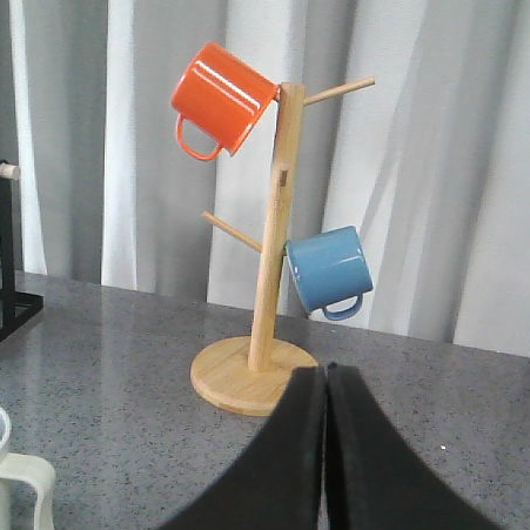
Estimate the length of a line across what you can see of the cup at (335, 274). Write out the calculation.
Physical span ≈ 6.8 cm
Edges: (295, 285), (367, 267)
Span in pixels = √((367 − 295)² + (285 − 267)²) = 74 px
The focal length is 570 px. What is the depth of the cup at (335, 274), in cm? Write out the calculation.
Distance = focal length × physical span ÷ span in pixels = 570 × 6.8 ÷ 74 = 52.4 cm
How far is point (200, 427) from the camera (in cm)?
50.0
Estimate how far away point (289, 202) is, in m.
0.523
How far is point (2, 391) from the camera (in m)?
0.508
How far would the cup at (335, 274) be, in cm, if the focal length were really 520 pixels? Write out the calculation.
Distance = focal length × physical span ÷ span in pixels = 520 × 6.8 ÷ 74 = 47.8 cm
